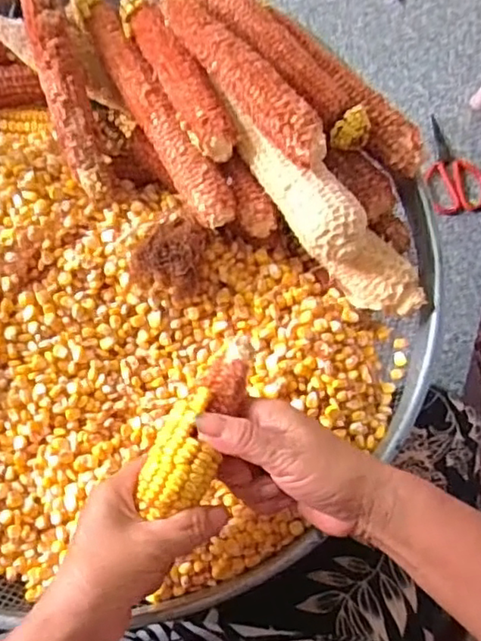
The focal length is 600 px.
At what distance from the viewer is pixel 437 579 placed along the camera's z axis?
0.325 meters

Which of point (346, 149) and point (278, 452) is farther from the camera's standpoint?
point (346, 149)

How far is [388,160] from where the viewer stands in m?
0.476

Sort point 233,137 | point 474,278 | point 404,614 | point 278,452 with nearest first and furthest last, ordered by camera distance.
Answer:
point 278,452 < point 404,614 < point 233,137 < point 474,278

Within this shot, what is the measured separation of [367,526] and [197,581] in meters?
0.123

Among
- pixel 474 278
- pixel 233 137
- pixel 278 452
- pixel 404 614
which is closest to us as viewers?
pixel 278 452

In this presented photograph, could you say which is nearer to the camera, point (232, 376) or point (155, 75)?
point (232, 376)

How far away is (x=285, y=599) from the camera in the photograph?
426 mm

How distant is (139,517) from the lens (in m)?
0.323

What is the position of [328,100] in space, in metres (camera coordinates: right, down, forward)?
(0.057, -0.144, 0.460)

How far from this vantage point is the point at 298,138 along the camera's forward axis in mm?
417

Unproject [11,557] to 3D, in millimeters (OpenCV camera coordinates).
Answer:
(-158, 163, 381)

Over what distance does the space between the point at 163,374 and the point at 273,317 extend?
3.63 inches

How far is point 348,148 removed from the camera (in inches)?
18.18

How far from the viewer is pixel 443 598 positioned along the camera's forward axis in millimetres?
325

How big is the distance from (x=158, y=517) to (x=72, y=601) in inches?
2.66

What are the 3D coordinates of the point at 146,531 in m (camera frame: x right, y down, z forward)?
(-0.051, 0.115, 0.309)

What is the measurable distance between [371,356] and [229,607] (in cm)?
22.0

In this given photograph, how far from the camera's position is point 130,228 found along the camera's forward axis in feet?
1.563

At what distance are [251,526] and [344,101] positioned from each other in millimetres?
298

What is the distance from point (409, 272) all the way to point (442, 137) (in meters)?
0.683

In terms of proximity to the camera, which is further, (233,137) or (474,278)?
(474,278)

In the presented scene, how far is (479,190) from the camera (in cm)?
101.4
